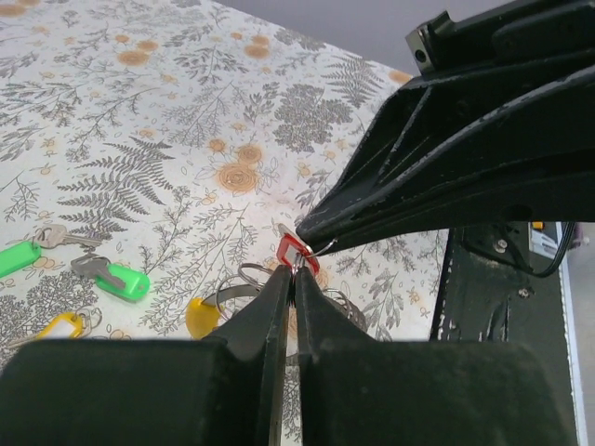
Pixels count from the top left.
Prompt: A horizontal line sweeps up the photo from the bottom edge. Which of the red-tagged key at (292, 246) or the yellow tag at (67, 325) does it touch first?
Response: the yellow tag

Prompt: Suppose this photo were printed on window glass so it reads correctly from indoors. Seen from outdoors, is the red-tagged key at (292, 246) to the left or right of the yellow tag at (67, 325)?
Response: left

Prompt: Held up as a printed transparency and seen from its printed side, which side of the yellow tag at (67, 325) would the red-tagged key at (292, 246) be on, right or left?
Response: right

